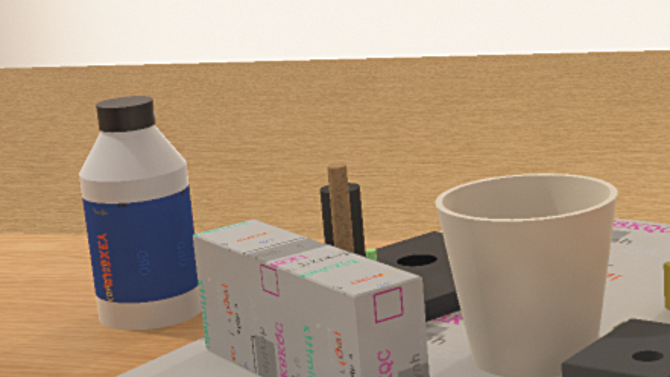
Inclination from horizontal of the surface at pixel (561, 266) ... 81°
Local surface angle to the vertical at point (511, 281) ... 9°
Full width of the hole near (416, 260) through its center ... 0.9 inches
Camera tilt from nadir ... 76°
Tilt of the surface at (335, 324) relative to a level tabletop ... 90°
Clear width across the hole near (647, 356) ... 0.5 inches
